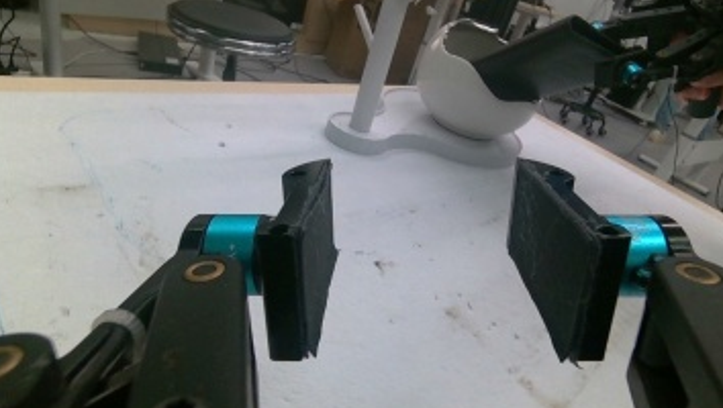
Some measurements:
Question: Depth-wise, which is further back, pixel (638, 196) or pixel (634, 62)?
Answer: Pixel (638, 196)

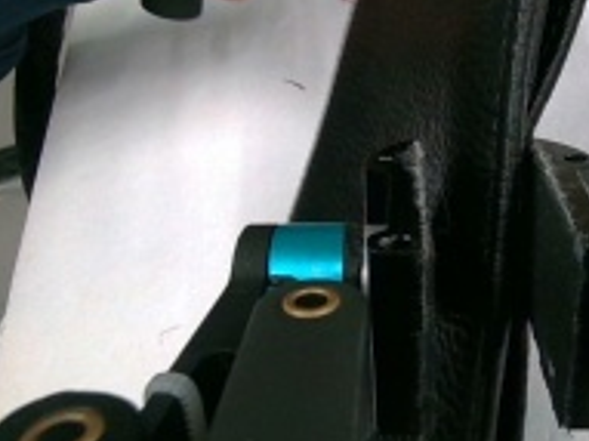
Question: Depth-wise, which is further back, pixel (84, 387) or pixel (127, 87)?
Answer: Pixel (127, 87)

